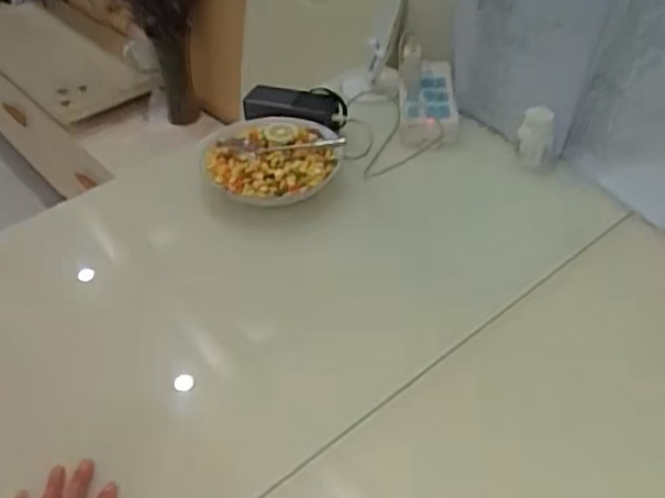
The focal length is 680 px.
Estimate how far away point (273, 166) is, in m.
0.883
